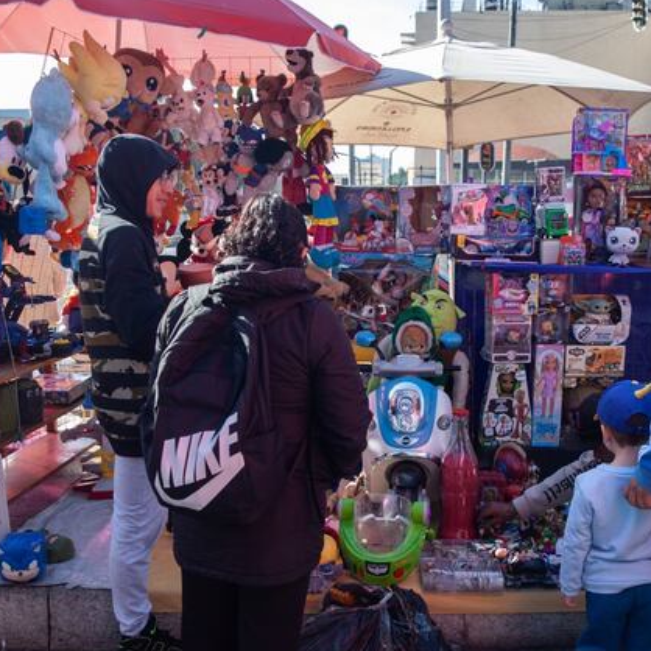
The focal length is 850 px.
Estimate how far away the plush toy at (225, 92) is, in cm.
564.1
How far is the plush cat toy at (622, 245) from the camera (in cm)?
492.6
